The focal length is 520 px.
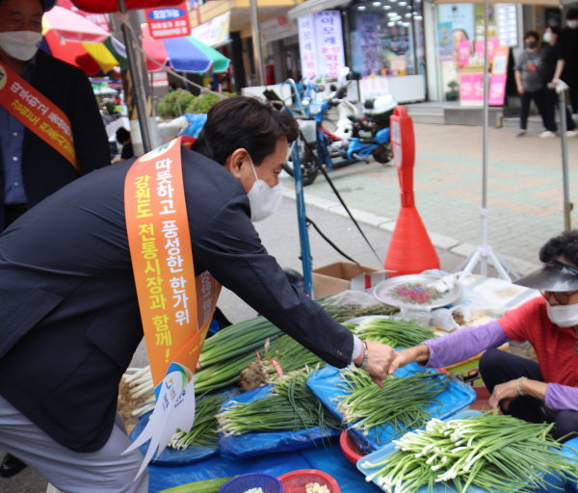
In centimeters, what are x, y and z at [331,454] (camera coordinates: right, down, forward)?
(18, 90, 225)

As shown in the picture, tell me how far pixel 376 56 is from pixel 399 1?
1.69m

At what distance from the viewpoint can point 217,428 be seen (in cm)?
245

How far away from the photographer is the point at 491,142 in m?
9.86

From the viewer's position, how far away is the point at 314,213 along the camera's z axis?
7.13 m

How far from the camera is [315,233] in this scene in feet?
20.7

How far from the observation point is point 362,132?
915 centimetres

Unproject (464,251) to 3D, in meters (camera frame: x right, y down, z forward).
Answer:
(1.68, 0.05, 4.99)

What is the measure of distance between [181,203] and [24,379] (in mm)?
646

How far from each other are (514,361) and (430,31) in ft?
46.1

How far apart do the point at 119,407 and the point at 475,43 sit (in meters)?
13.1

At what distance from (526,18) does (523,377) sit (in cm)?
1128

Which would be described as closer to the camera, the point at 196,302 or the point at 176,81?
the point at 196,302

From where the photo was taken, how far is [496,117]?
11336mm

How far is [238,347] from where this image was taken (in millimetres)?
2807

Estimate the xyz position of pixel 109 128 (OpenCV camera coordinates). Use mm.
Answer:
(-2373, -1559, 6879)

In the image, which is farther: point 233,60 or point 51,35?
point 233,60

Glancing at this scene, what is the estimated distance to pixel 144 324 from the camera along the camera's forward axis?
1506mm

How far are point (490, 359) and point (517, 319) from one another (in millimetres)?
247

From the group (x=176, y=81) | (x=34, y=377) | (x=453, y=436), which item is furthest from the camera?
(x=176, y=81)

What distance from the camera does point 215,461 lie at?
2332 mm

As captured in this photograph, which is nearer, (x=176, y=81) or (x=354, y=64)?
(x=354, y=64)

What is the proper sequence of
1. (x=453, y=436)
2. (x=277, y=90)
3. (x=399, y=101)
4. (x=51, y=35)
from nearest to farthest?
(x=453, y=436)
(x=277, y=90)
(x=51, y=35)
(x=399, y=101)
